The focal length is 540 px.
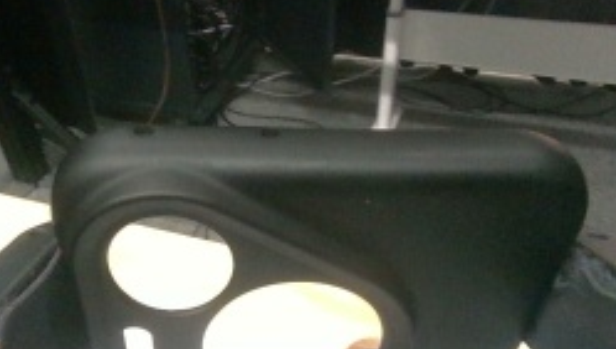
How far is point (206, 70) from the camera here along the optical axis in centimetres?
171.7

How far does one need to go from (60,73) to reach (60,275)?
146.5cm

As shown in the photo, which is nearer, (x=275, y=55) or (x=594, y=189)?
(x=594, y=189)

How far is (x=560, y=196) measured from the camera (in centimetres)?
7.9

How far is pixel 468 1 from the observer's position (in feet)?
5.628

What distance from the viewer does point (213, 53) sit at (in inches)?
68.70

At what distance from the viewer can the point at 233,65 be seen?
1.906m

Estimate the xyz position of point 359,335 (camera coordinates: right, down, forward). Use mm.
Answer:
(38, 120, 399)

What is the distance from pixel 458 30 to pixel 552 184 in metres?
1.544

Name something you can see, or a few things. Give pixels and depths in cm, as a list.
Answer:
- black phone case [310,330]: 40.2 cm

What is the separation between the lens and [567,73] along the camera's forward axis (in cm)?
151.8

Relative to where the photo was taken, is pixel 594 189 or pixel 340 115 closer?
pixel 594 189

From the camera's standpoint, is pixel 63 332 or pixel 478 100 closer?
pixel 63 332

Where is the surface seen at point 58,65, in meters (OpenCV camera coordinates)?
(-0.652, -0.285, 1.363)

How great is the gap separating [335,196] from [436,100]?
1918mm

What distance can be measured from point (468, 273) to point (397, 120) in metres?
1.744

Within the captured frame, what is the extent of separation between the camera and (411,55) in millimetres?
1617

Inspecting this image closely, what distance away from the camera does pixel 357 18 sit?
2.022m
